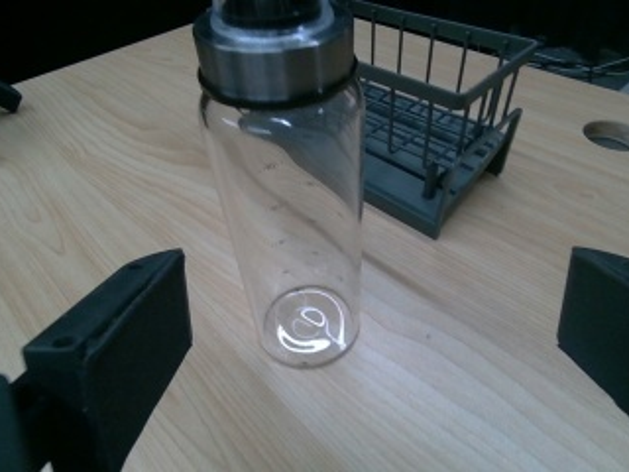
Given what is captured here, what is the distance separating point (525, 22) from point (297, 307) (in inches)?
91.32

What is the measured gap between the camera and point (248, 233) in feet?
0.54

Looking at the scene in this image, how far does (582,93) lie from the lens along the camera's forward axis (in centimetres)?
41.4

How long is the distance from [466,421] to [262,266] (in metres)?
0.12

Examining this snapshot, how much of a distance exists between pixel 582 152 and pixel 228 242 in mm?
297

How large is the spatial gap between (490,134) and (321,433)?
0.733ft

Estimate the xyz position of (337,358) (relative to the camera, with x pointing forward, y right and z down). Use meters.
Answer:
(0.228, 0.012, 0.066)

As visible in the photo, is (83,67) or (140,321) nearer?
(140,321)

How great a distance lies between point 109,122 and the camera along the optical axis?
16.86 inches

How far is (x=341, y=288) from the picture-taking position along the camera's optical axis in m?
0.19

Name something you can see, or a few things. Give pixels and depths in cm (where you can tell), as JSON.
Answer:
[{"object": "rack", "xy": [437, 118]}, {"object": "bottle", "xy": [284, 197], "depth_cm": 14.7}]

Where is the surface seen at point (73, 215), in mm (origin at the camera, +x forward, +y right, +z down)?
(330, -182, -16)

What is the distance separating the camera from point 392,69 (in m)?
0.48

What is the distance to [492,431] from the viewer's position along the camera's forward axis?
197mm

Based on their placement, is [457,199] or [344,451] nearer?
[344,451]

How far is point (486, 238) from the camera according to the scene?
0.28m

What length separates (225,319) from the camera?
252 millimetres

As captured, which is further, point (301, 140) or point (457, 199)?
point (457, 199)
